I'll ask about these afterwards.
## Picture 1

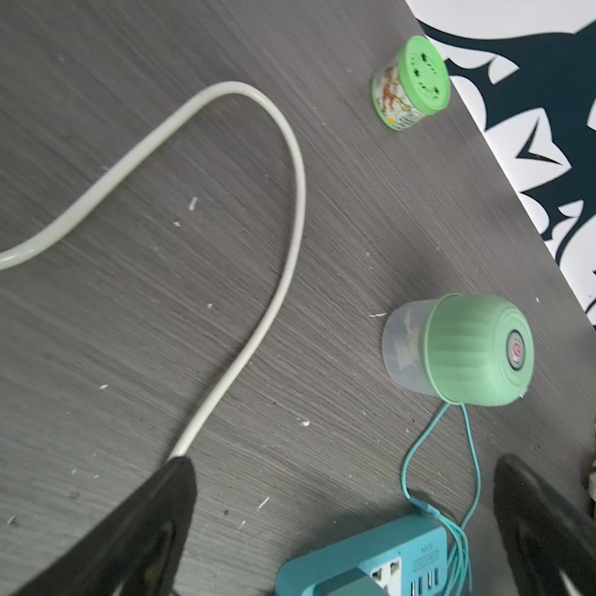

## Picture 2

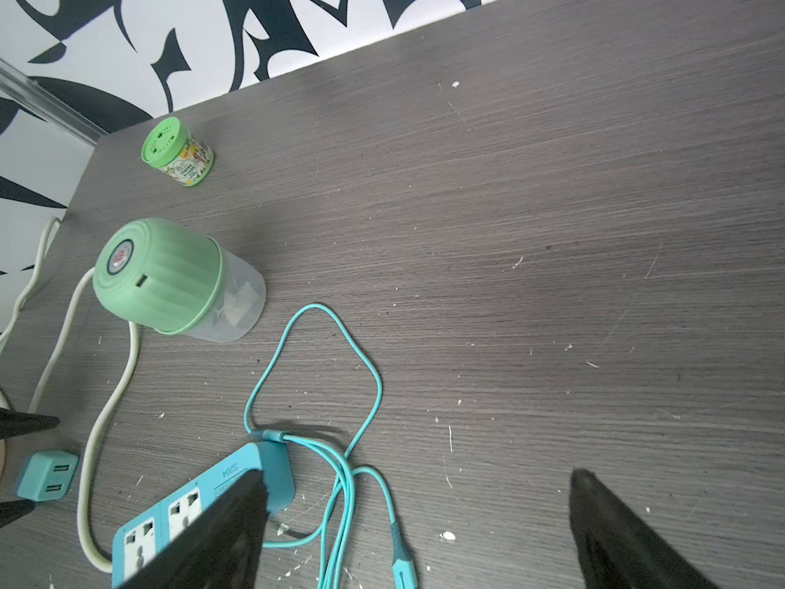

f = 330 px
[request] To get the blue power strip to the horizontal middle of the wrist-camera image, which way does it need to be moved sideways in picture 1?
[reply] left
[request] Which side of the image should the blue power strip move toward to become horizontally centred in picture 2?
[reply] right
